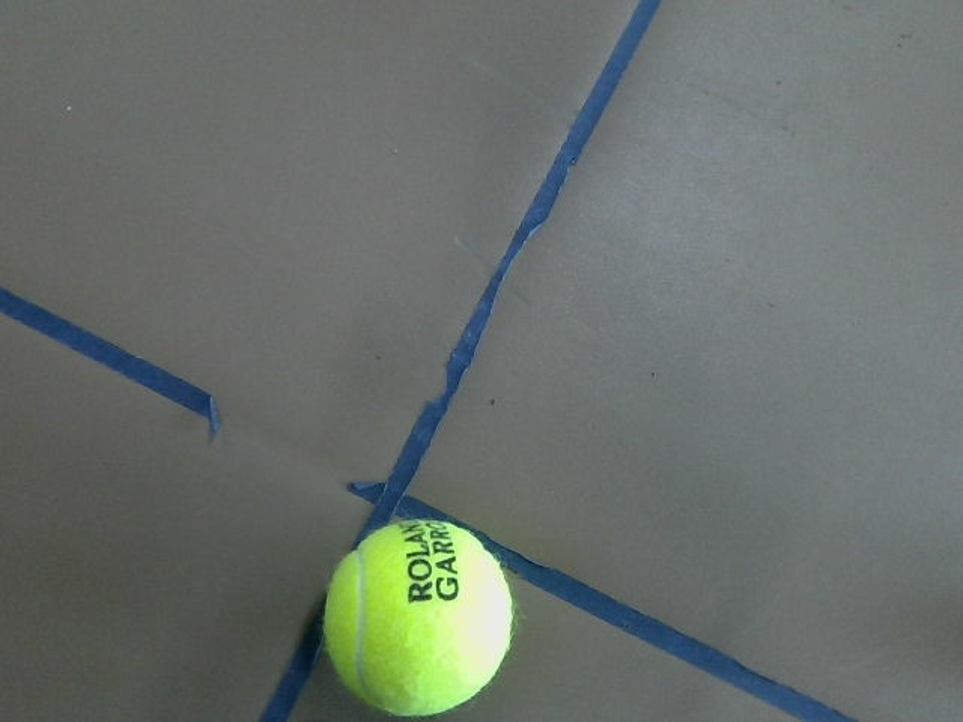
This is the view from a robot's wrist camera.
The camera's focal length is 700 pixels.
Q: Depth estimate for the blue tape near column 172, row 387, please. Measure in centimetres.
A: 31.1
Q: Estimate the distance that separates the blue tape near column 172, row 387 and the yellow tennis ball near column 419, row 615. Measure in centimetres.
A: 16.0
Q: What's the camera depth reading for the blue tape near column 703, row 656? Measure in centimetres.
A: 29.5
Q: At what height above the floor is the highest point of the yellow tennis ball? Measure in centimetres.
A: 6.7
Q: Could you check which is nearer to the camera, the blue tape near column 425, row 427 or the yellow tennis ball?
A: yellow tennis ball
